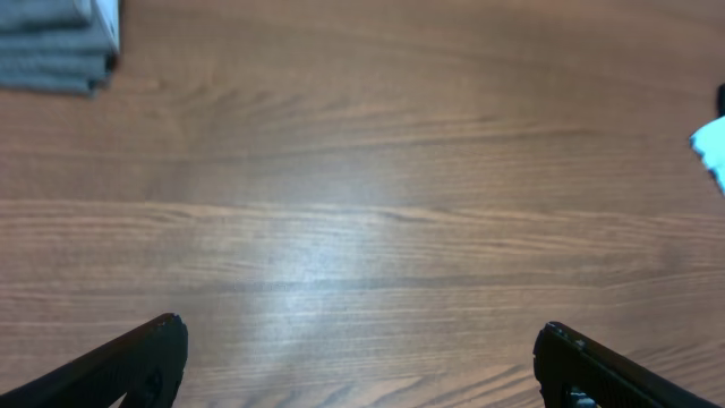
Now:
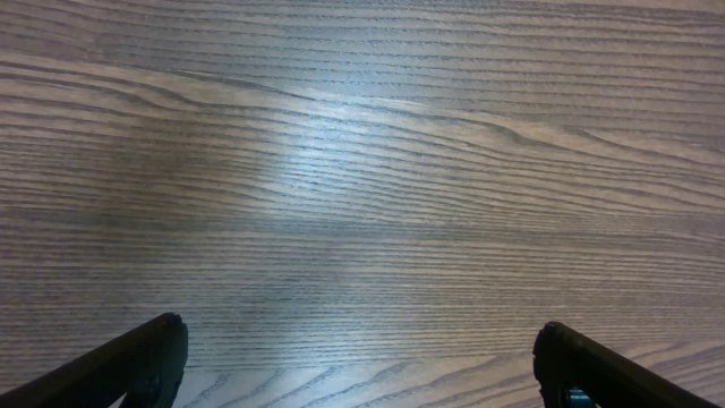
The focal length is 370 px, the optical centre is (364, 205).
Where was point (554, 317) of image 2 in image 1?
[463, 342]
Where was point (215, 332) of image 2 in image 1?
[206, 368]
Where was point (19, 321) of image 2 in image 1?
hidden
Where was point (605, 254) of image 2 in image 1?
[489, 290]
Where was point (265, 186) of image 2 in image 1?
[240, 262]
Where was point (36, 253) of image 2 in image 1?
[92, 317]
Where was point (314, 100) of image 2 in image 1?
[267, 208]
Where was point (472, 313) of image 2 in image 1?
[396, 342]
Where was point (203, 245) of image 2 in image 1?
[198, 304]
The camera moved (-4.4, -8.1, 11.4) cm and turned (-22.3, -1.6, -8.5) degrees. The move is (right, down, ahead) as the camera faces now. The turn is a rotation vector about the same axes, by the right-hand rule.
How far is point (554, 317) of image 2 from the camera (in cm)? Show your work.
In image 1: (463, 342)
Lens distortion: small
Corrected for the turn = (463, 342) rotated by (22.3, 1.6, 8.5) degrees = (457, 206)
Parallax in y = 206 - 317 = -111 px
Pixels from centre = 206 - 205 = 1 px
Depth = (focal length * move down - pixels from centre * move ahead) / parallax = (370 * (-8.1) - 1 * 11.4) / (-111) = (-2997 - 11.4) / (-111) = -3008.4 / (-111) = 27.1 cm
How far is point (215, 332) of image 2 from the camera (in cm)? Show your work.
In image 1: (206, 368)
Lens distortion: small
Corrected for the turn = (206, 368) rotated by (22.3, 1.6, 8.5) degrees = (219, 192)
Parallax in y = 192 - 332 = -140 px
Pixels from centre = 192 - 205 = -13 px
Depth = (focal length * move down - pixels from centre * move ahead) / parallax = (370 * (-8.1) - (-13) * 11.4) / (-140) = (-2997 - (-148.2)) / (-140) = -2848.8 / (-140) = 20.3 cm
